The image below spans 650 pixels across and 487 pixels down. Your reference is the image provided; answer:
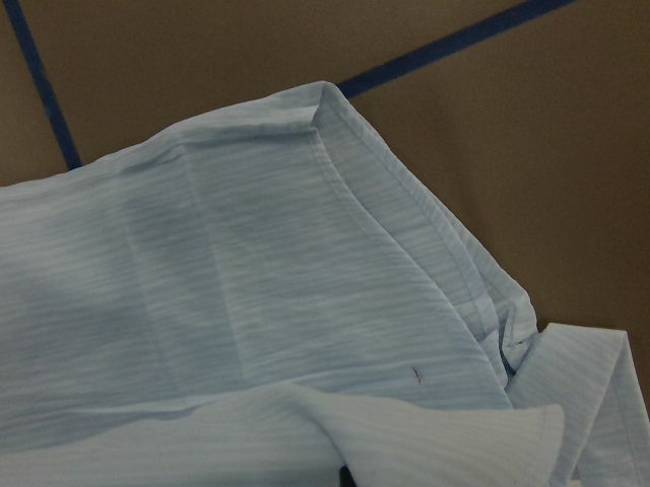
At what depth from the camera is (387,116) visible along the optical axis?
0.253 metres

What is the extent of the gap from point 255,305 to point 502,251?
0.457 ft

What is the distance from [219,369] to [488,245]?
0.168 meters

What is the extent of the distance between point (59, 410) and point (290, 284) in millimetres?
171

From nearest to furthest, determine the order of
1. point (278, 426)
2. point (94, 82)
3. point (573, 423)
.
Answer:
point (278, 426) → point (573, 423) → point (94, 82)

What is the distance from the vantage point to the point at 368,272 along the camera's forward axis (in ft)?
0.847

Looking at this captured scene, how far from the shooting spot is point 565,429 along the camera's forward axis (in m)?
0.244

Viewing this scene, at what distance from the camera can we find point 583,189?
9.54 inches

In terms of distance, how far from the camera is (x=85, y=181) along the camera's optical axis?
0.918 ft

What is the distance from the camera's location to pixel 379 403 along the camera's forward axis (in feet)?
0.565

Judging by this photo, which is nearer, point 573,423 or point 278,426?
point 278,426

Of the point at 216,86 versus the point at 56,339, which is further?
the point at 56,339

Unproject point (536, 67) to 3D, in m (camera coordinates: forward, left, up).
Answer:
(0.243, -0.109, 0.091)

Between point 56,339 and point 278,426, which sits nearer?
point 278,426

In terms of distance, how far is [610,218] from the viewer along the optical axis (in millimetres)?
241

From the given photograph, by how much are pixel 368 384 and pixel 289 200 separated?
0.366 ft

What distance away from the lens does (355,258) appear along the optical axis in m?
0.258

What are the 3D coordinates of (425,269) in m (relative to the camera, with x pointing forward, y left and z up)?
(0.253, -0.053, -0.015)

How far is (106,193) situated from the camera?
0.908 feet

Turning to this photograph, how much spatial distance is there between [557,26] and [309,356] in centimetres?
21.9

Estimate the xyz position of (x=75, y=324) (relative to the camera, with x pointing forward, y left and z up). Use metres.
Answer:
(0.287, 0.153, -0.050)

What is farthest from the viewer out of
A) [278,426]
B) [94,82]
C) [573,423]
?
[94,82]

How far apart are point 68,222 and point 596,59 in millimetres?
307
